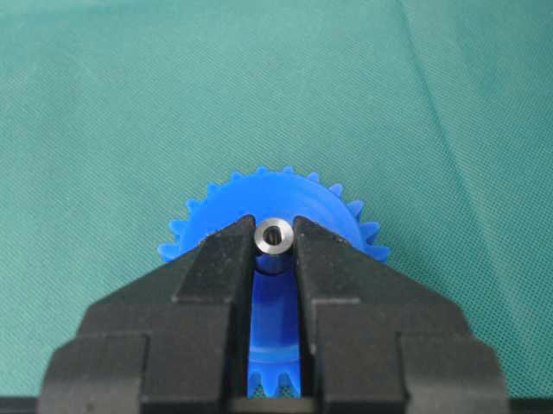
1. What's the straight distance from the shaft near (275, 236) over to the spot at pixel (409, 128)? Tell me briefly.
Close to 119 mm.
2. What's the straight distance from the spot at pixel (419, 364) over to the spot at pixel (365, 118)? Tell me briefly.
Close to 178 mm.
3. What's the straight distance from the spot at pixel (417, 153) over to the spot at pixel (102, 120)? Tell me briefly.
Close to 138 mm.
